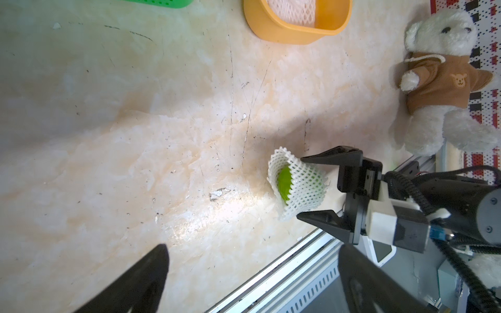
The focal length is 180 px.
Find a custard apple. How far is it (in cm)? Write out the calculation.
Location: (284, 184)
Endpoints: (284, 166), (284, 202)
Span in the image = 202 - 166 = 36 px
Actual span ≈ 4.9 cm
Distance from the camera = focal length * actual span / span in the image = 180 * 4.9 / 36 = 24.5 cm
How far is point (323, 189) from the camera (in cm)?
26.3
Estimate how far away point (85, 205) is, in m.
0.203
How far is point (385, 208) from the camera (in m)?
0.180
